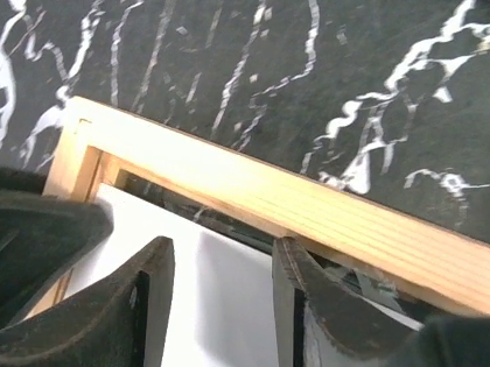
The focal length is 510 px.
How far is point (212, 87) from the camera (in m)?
0.181
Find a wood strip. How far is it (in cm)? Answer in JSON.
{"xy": [463, 275], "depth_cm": 11.8}
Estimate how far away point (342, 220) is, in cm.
13.3
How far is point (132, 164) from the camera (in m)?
0.179
